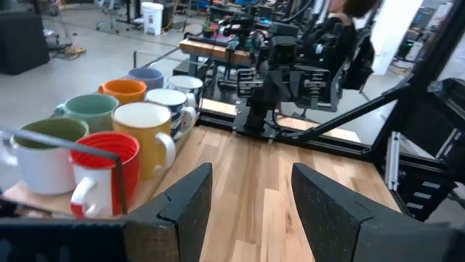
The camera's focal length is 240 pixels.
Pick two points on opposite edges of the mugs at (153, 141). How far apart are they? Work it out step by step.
Real size ~ 13.3 cm
Edge pixels: (132, 102), (168, 168)
Size in pixels = sqrt((168 - 132)**2 + (168 - 102)**2) = 75 px
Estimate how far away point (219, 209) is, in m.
0.452
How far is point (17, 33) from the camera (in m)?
2.725
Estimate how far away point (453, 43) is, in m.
0.496
